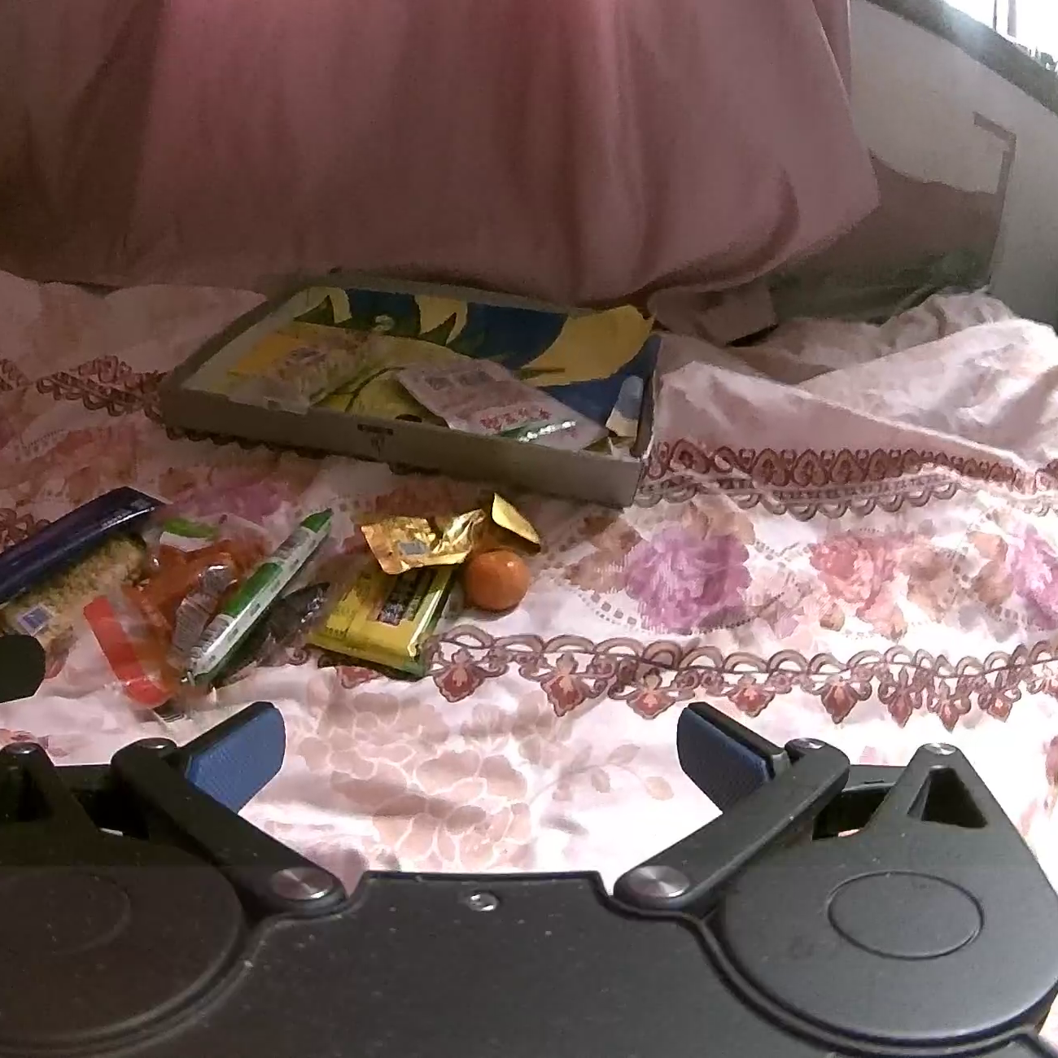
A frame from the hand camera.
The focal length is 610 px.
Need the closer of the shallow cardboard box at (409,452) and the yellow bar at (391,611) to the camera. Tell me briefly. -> The yellow bar, it seems.
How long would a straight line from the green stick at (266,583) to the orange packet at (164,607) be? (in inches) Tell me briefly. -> About 2.2 inches, straight-line.
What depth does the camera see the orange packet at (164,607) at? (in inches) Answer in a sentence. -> Its depth is about 10.9 inches.
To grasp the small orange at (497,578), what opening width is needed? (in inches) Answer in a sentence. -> That'd be about 1.4 inches.
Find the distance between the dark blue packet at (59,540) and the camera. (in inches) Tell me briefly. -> Depth: 11.4 inches.
